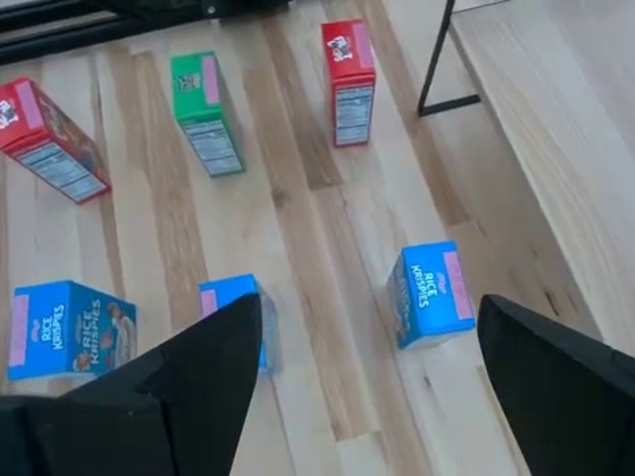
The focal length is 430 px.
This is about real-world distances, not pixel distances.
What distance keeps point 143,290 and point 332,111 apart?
0.278 m

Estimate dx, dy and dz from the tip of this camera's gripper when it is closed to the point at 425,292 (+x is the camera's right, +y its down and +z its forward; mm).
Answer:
(69, 23, 220)

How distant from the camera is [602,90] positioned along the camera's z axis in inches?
13.79

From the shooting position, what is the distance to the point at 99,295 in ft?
1.274

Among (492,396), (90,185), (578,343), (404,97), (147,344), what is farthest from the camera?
(404,97)

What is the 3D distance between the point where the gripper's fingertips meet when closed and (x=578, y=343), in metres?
0.047

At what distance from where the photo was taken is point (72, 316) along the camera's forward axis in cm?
34.1

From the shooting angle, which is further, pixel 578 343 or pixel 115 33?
pixel 115 33

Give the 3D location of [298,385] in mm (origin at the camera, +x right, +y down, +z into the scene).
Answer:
(-19, 147, 427)

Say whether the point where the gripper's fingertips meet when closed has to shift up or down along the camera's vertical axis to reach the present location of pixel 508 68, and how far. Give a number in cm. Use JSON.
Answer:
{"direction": "up", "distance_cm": 16.6}

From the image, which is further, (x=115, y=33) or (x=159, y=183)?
(x=115, y=33)

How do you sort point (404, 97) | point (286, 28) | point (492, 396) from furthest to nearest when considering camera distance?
1. point (286, 28)
2. point (404, 97)
3. point (492, 396)

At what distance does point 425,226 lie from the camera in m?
0.477

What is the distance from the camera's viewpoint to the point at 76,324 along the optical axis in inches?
13.59

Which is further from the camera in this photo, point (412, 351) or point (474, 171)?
point (474, 171)

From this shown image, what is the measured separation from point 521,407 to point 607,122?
13.69 inches

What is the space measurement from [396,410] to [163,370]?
39.2 centimetres

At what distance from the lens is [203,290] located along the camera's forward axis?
13.32 inches

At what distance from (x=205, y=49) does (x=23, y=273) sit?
350 millimetres

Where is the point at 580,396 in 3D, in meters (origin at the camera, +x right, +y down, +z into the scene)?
(0.042, 0.025, 0.067)

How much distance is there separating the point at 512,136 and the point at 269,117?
29.9 centimetres

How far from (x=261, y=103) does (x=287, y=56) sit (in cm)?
8.0

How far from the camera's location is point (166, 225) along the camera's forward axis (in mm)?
490

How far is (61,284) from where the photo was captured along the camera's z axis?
1.132 feet

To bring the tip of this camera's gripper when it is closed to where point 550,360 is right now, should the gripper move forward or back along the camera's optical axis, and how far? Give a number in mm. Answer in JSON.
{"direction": "back", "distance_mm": 34}

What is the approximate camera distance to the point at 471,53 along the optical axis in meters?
0.369

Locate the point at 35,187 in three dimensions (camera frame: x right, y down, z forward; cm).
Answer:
(-33.2, -6.0, 51.4)
